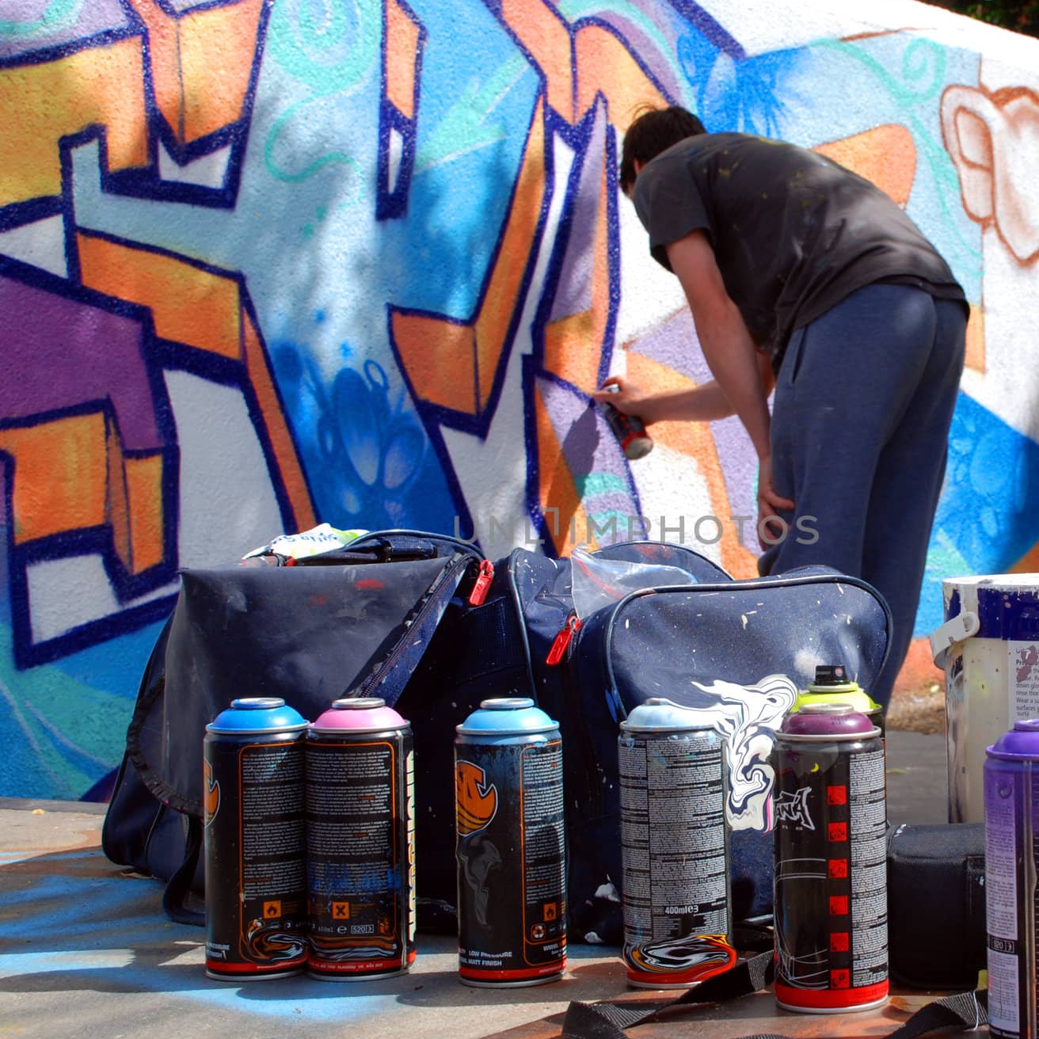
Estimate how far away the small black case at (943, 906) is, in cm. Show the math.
Edge pixels: (936, 824), (938, 990)
Actual span ≈ 23.3 cm
Span in pixels = √((938 − 936)² + (990 − 824)²) = 166 px
Focal length ≈ 1460 px
Distance = focal length × actual span / span in pixels = 1460 × 23.3 / 166 = 204.9 cm
